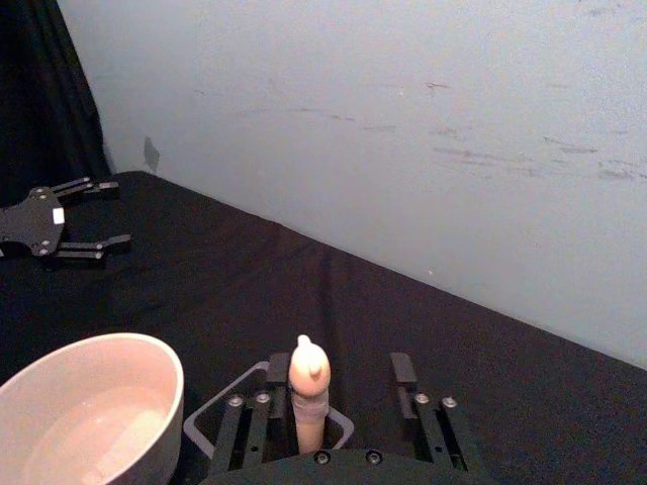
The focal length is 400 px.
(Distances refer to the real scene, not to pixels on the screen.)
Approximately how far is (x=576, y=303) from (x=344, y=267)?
0.247m

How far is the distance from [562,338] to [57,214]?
48.5cm

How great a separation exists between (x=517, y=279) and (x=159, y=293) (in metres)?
0.394

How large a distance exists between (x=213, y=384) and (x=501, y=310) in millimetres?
299

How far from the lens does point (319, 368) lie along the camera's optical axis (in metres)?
0.158

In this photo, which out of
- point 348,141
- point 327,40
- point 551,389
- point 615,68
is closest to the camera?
point 615,68

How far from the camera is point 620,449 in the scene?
0.927 feet

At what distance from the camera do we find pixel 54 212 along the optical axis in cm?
36.1

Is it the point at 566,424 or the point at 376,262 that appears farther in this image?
the point at 376,262

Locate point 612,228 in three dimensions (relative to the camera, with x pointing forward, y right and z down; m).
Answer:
(0.321, 0.236, -0.011)

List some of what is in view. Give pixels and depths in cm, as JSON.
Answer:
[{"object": "stirring spoon", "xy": [308, 384], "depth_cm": 15.9}]

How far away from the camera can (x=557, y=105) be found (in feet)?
1.018

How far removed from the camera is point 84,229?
0.626 meters

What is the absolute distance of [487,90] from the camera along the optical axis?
0.339m

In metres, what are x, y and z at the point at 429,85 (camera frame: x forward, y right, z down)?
(0.371, 0.101, -0.147)

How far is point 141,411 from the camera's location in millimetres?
315

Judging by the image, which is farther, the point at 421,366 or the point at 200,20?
the point at 200,20

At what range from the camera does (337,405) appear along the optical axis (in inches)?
12.85
